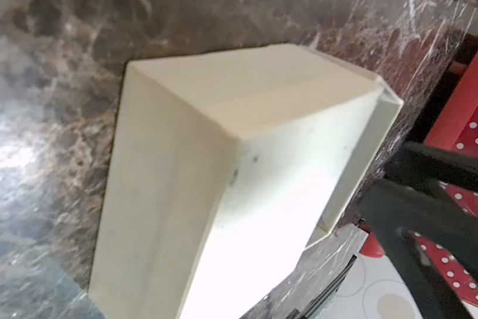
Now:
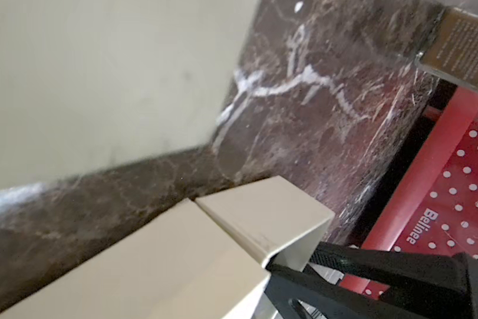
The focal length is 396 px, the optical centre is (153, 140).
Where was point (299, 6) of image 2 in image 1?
out of view
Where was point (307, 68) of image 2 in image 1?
out of view
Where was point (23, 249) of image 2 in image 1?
out of view
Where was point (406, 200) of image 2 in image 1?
hidden
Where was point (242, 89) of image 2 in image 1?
out of view
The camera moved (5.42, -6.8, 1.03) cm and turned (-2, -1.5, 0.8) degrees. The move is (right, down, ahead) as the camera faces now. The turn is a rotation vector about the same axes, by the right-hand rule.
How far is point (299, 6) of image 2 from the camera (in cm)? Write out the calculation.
Same point in image 1: out of view, so can't triangulate
Estimated depth ~ 13.6 cm
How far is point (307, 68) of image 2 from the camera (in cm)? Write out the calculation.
Same point in image 1: out of view, so can't triangulate
Estimated depth ~ 16.6 cm
